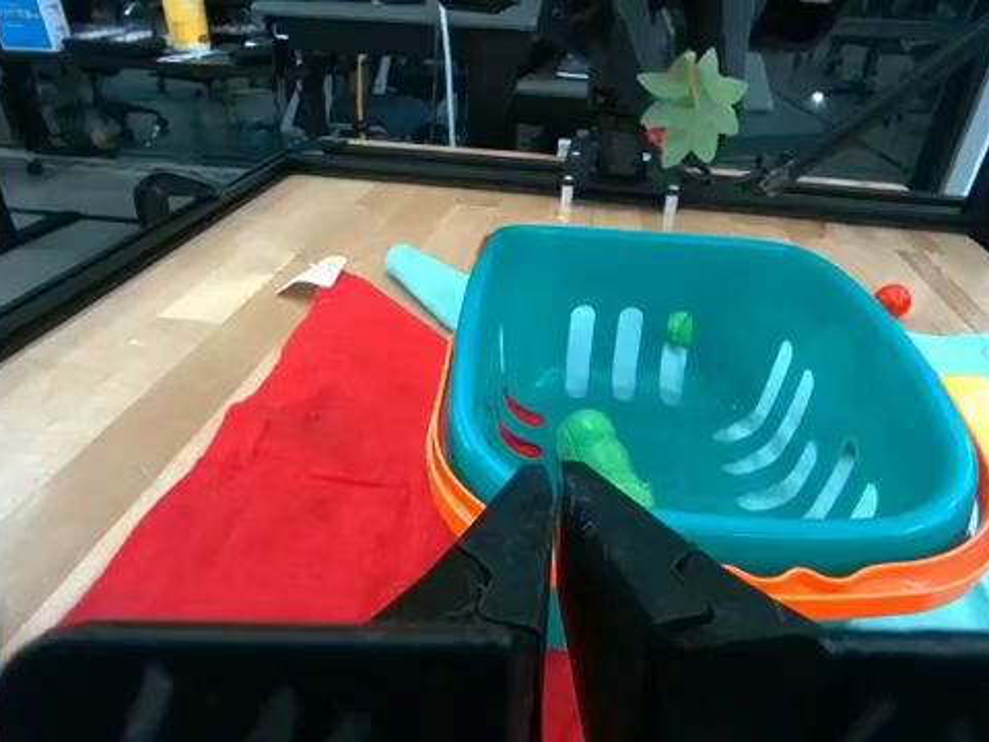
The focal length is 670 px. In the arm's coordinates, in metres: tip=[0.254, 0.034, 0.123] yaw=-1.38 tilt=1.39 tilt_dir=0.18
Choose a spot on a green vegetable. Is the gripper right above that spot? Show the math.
Green vegetable: at (590, 444)
Where the gripper would land: below the image
Error right in the image: about 0.036 m
Error up in the image: about 0.152 m
Image right, in the arm's axes = (cos(yaw), sin(yaw)) = (cos(-1.38), sin(-1.38)) = (0.190, -0.982)
Image up, in the arm's axes = (-sin(yaw), cos(yaw)) = (0.982, 0.190)
Move = error right * image right + error up * image up = 0.036 * (0.190, -0.982) + 0.152 * (0.982, 0.190) = (0.156, -0.006) m
New position = tip + move = (0.254, 0.034) + (0.156, -0.006) = (0.410, 0.028) m
Distance to move = sqrt(0.156^2 + (-0.006)^2) = 0.156 m
Lined up (within 0.02 m)? 0.156 >= 0.02, so no
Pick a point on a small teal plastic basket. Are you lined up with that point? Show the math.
Small teal plastic basket: at (790, 431)
Where the gripper would land: below the image
Error right in the image: about 0.134 m
Error up in the image: about 0.174 m
Image right, in the arm's axes = (cos(yaw), sin(yaw)) = (cos(-1.38), sin(-1.38)) = (0.190, -0.982)
Image up, in the arm's axes = (-sin(yaw), cos(yaw)) = (0.982, 0.190)
Move = error right * image right + error up * image up = 0.134 * (0.190, -0.982) + 0.174 * (0.982, 0.190) = (0.196, -0.099) m
New position = tip + move = (0.254, 0.034) + (0.196, -0.099) = (0.450, -0.065) m
Distance to move = sqrt(0.196^2 + (-0.099)^2) = 0.220 m
Lined up (within 0.02 m)? 0.220 >= 0.02, so no
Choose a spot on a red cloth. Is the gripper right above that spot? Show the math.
Red cloth: at (295, 532)
Where the gripper would land: below the image
Error right in the image: about -0.087 m
Error up in the image: about 0.122 m
Image right, in the arm's axes = (cos(yaw), sin(yaw)) = (cos(-1.38), sin(-1.38)) = (0.190, -0.982)
Image up, in the arm's axes = (-sin(yaw), cos(yaw)) = (0.982, 0.190)
Move = error right * image right + error up * image up = -0.087 * (0.190, -0.982) + 0.122 * (0.982, 0.190) = (0.103, 0.109) m
New position = tip + move = (0.254, 0.034) + (0.103, 0.109) = (0.357, 0.143) m
Distance to move = sqrt(0.103^2 + 0.109^2) = 0.150 m
Lined up (within 0.02 m)? 0.150 >= 0.02, so no
